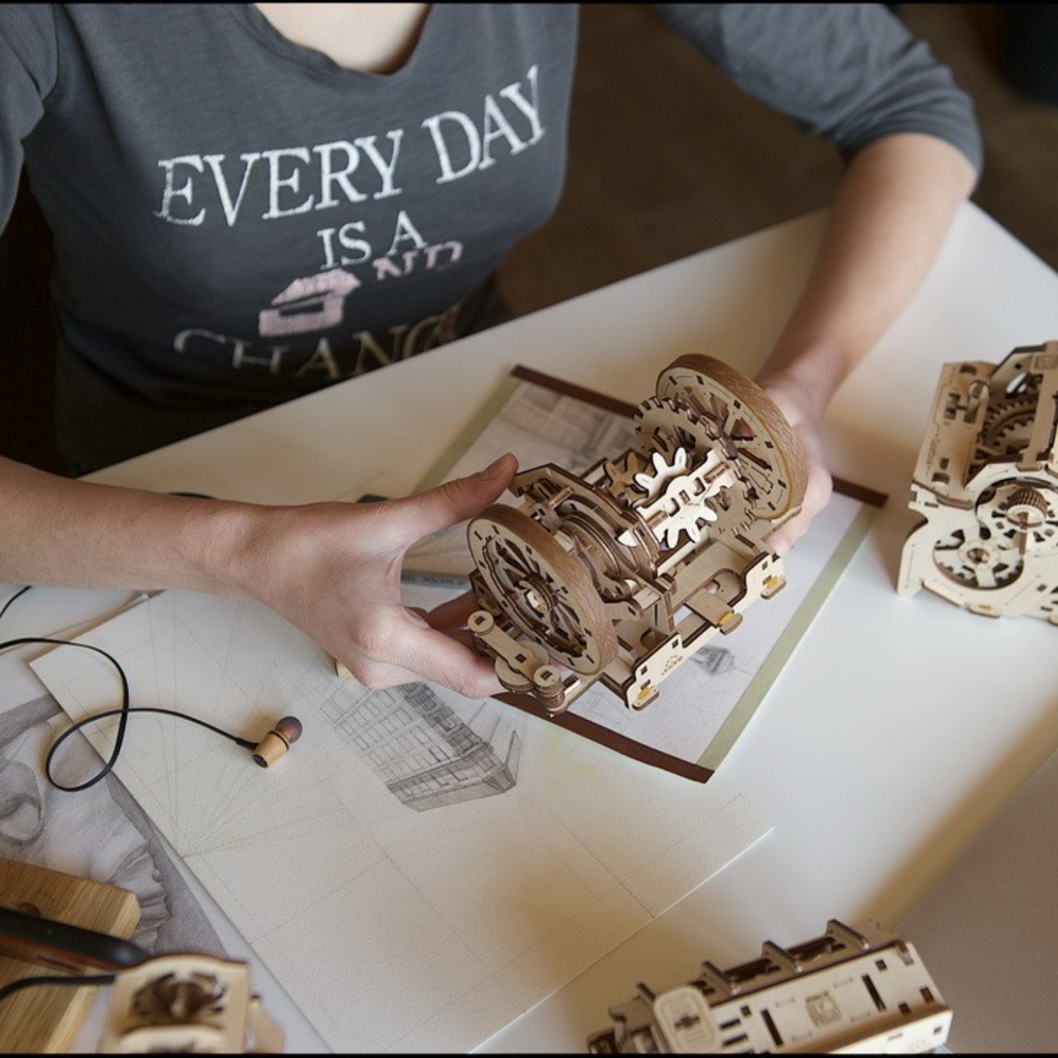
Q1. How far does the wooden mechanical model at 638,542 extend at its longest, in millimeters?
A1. 175 mm

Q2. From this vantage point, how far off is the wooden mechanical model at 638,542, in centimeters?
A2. 81.4 cm

